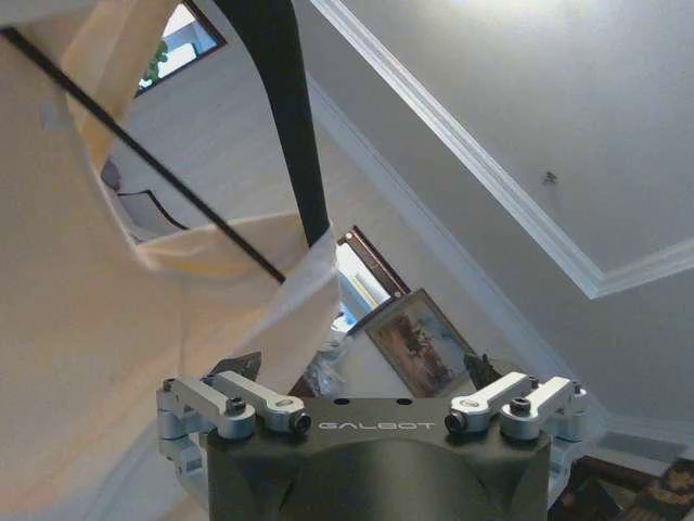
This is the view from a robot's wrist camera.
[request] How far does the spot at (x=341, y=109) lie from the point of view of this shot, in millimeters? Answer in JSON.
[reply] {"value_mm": 3977}
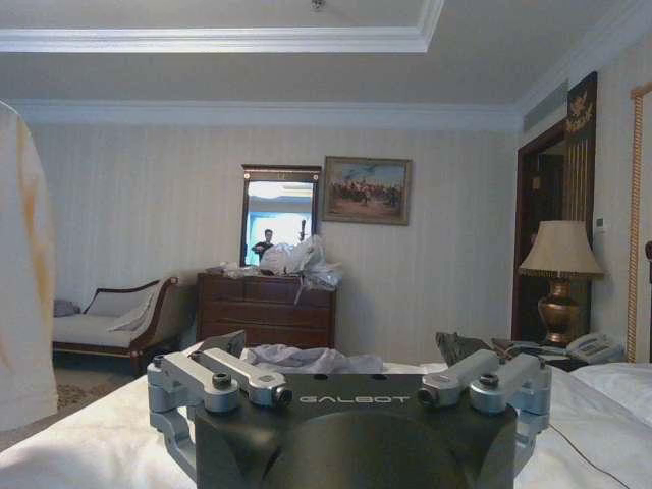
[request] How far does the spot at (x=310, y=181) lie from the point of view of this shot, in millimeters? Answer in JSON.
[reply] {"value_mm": 3705}
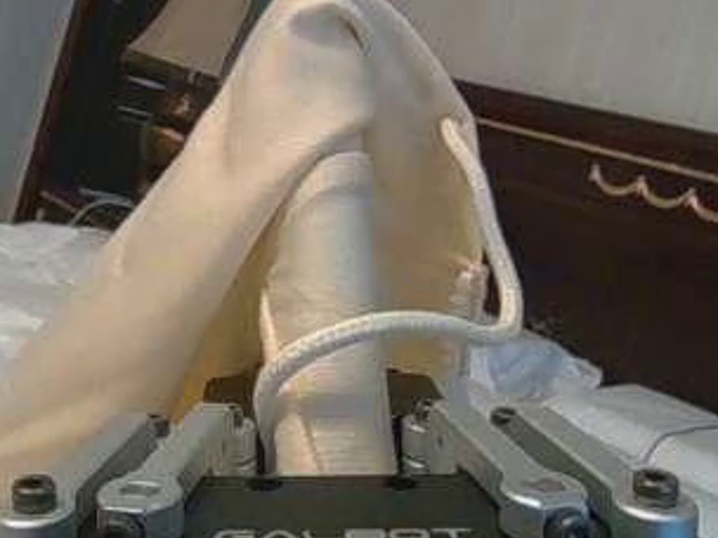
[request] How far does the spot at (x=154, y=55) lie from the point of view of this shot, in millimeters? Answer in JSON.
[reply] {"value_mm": 2644}
